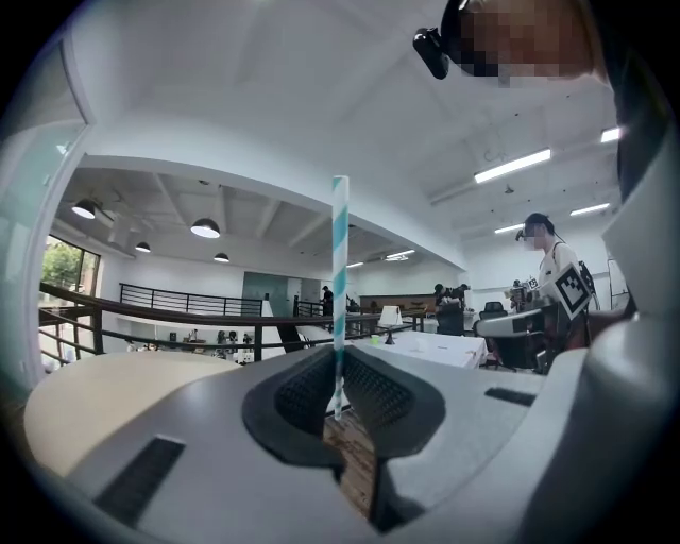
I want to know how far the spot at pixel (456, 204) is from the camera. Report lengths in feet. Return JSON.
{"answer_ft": 10.8}
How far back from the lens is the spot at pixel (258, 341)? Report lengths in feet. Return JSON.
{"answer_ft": 3.7}
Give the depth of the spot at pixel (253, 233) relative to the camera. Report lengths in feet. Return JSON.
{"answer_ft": 20.0}
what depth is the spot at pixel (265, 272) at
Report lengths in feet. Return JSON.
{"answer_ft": 22.5}
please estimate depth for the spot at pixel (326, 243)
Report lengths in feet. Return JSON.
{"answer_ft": 23.6}
